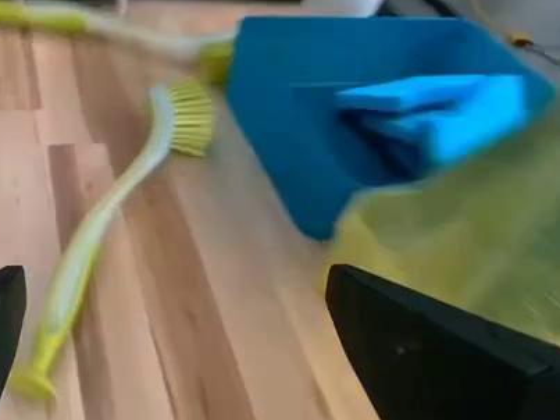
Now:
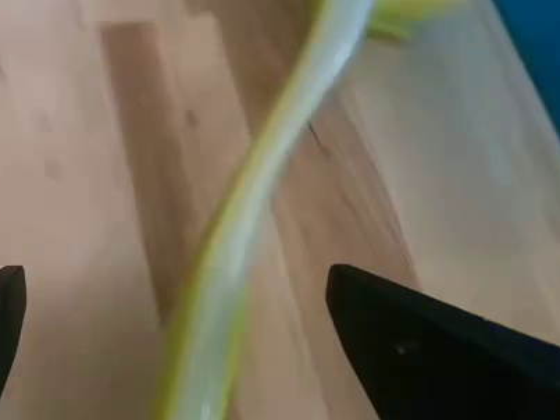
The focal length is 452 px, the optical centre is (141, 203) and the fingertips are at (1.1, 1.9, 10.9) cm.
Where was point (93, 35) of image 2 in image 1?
[44, 149]
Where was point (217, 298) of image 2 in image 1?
[83, 245]
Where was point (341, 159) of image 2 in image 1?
[164, 206]
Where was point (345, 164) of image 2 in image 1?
[166, 209]
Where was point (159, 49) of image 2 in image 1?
[75, 156]
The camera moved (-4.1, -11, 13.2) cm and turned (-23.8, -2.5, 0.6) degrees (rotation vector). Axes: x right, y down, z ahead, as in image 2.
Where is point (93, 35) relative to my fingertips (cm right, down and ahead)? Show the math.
Match in image 1: (44, 149)
Lens distortion: small
With the camera's turn undone = (44, 149) rotated by (23.8, 2.5, -0.6) degrees = (50, -62)
Shift in y = -62 - 35 = -97 px
Pixels from centre = -62 - 203 = -265 px
Depth = (focal length × move down - pixels from centre × move ahead) / shift = (452 × (-11) - (-265) × 13.2) / (-97) = (-4972 - (-3498)) / (-97) = -1474 / (-97) = 15.2 cm
Right of the camera = (x - centre x) × depth / focal length = (93 - 141) × 15.2 / 452 = -1.6 cm
Down from the camera = (y - centre y) × depth / focal length = (35 - 203) × 15.2 / 452 = -5.6 cm
Offset = (right, down, depth) - fingertips = (-1.6, -5.6, 15.2) - (1.1, 1.9, 10.9) = (-2.7, -7.5, 4.3) cm
Between the fingers? no
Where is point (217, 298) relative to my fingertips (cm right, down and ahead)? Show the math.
Match in image 1: (83, 245)
Lens distortion: small
With the camera's turn undone = (83, 245) rotated by (23.8, 2.5, -0.6) degrees = (100, 53)
Shift in y = 53 - 298 = -245 px
Pixels from centre = 53 - 203 = -150 px
Depth = (focal length × move down - pixels from centre × move ahead) / shift = (452 × (-11) - (-150) × 13.2) / (-245) = (-4972 - (-1980)) / (-245) = -2992 / (-245) = 12.2 cm
Right of the camera = (x - centre x) × depth / focal length = (217 - 141) × 12.2 / 452 = 2.1 cm
Down from the camera = (y - centre y) × depth / focal length = (298 - 203) × 12.2 / 452 = 2.6 cm
Offset = (right, down, depth) - fingertips = (2.1, 2.6, 12.2) - (1.1, 1.9, 10.9) = (1.0, 0.7, 1.3) cm
Between the fingers? maybe
